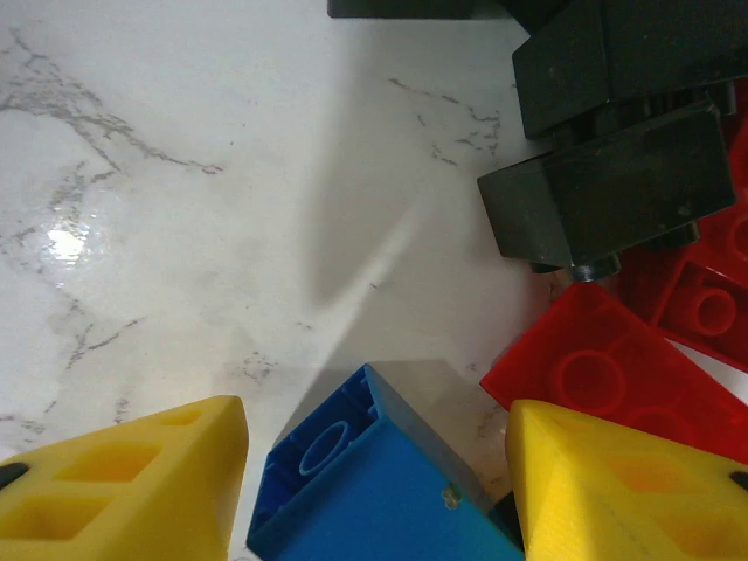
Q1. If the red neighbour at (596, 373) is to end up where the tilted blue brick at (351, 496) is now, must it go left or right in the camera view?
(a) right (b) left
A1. b

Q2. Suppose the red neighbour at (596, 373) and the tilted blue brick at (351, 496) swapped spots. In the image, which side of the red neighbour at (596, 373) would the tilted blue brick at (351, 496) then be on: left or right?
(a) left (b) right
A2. b

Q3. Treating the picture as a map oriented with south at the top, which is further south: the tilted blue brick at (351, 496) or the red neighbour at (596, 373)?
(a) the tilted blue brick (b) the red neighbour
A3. b

